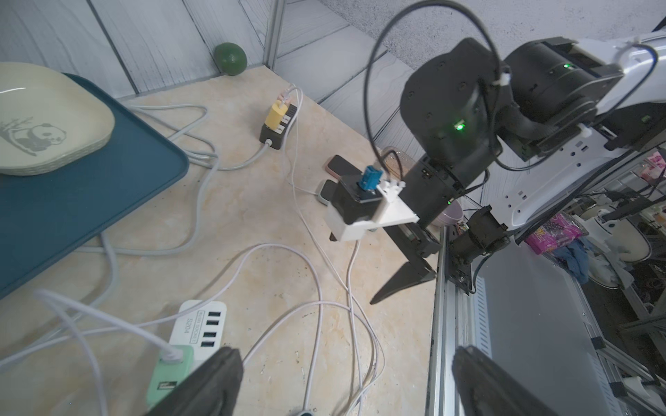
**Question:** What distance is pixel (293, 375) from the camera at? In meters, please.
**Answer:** 0.291 m

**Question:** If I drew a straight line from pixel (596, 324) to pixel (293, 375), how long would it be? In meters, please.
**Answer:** 0.899 m

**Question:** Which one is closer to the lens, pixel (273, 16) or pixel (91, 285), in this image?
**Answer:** pixel (91, 285)

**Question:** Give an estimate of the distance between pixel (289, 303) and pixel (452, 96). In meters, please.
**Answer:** 0.304 m

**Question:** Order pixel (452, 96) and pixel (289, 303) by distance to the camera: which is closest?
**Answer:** pixel (452, 96)

